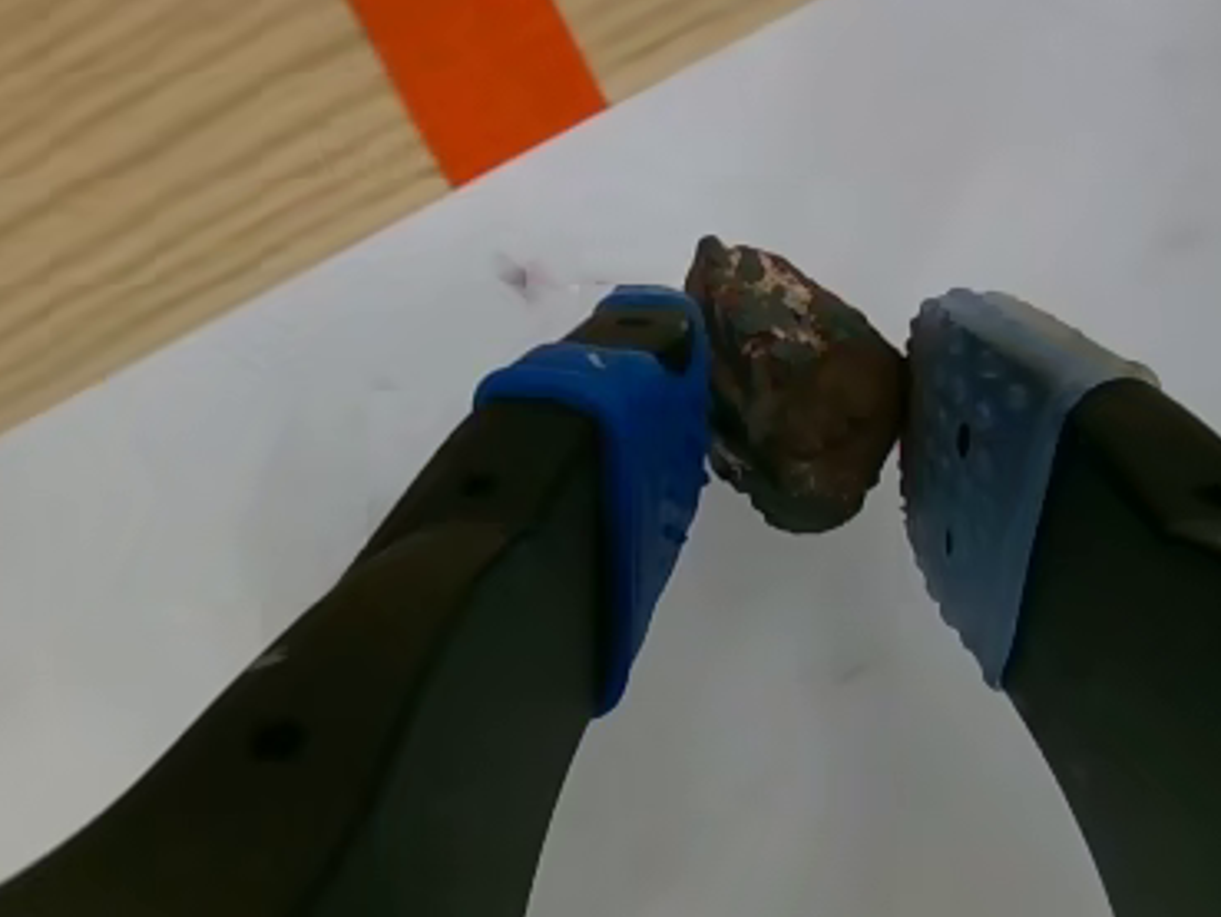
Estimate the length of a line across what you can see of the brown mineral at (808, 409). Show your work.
Actual size ~ 3.1 cm
Endpoints: (785, 260), (827, 532)
Apparent size = sqrt((827 - 785)**2 + (532 - 260)**2) = 275 px
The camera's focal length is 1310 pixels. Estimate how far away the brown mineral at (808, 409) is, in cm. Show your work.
Distance = focal length * actual size / apparent size = 1310 * 3.1 / 275 = 14.8 cm
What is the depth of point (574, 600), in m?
0.11
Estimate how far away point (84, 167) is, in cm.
14.3
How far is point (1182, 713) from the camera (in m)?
0.10
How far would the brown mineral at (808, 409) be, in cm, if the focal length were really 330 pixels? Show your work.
Distance = focal length * actual size / apparent size = 330 * 3.1 / 275 = 3.7 cm
